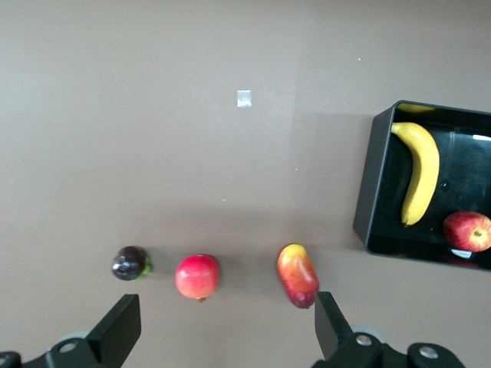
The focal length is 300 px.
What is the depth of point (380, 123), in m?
0.492
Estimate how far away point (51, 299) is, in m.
0.604
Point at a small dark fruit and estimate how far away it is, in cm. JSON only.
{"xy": [131, 263], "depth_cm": 53.3}
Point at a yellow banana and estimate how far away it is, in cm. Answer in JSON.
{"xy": [419, 172], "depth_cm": 51.7}
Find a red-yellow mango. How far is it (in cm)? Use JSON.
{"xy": [298, 274], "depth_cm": 52.3}
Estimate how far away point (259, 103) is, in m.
0.538
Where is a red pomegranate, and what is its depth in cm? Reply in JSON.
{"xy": [197, 277], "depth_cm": 51.9}
